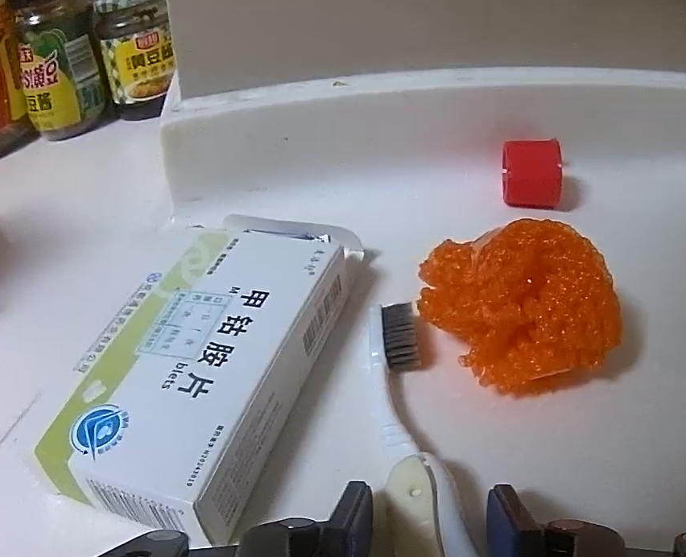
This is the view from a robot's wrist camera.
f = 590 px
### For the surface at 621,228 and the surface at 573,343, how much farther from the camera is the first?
About 9.5 centimetres

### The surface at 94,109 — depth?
About 43.0 centimetres

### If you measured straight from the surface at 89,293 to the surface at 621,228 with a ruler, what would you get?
About 25.6 centimetres

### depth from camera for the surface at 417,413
About 19.3 centimetres

